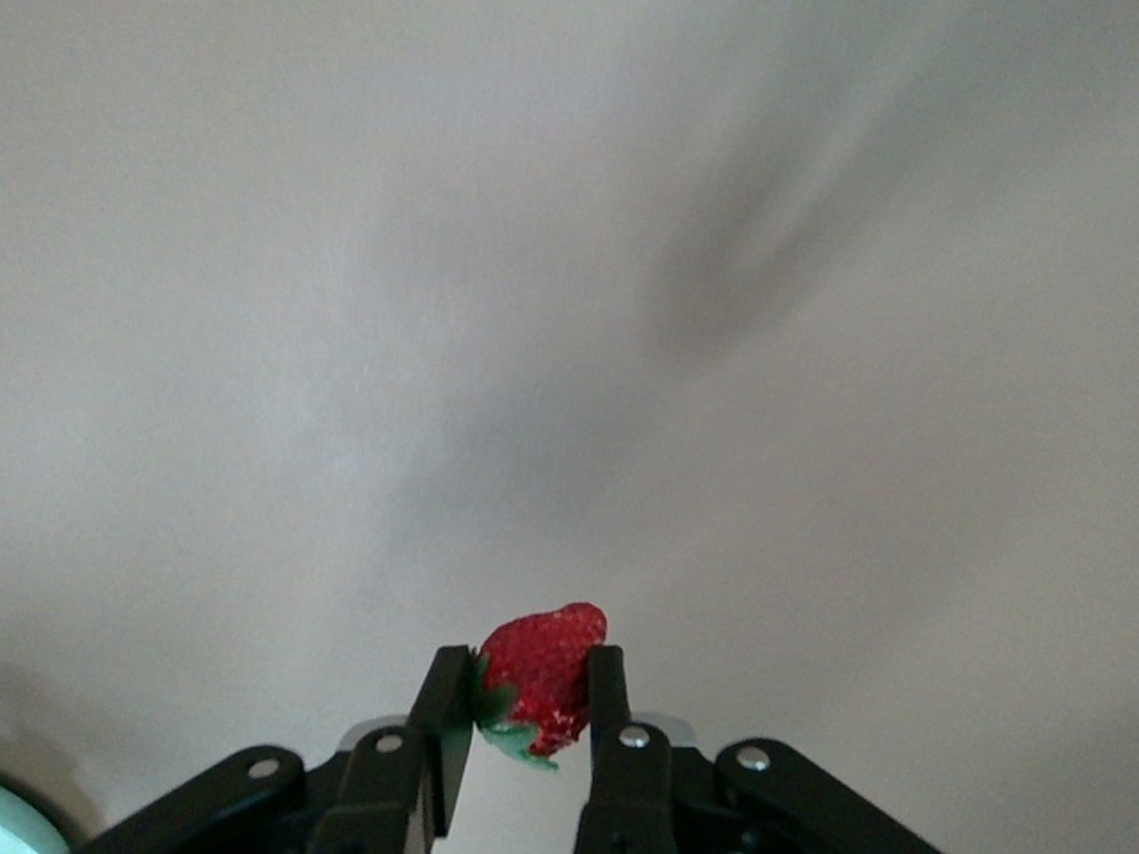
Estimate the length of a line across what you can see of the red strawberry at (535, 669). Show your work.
Actual span ≈ 3.2 cm
Edge pixels: (517, 758), (548, 612)
Span in the image = √((548 - 517)² + (758 - 612)²) = 149 px
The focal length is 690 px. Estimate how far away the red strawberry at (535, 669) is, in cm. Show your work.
Distance from the camera = focal length · actual span / span in the image = 690 · 3.2 / 149 = 14.8 cm
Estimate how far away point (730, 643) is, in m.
0.31
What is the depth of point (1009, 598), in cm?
28.1
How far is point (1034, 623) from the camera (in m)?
0.29
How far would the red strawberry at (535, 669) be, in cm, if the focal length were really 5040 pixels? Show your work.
Distance from the camera = focal length · actual span / span in the image = 5040 · 3.2 / 149 = 108.2 cm
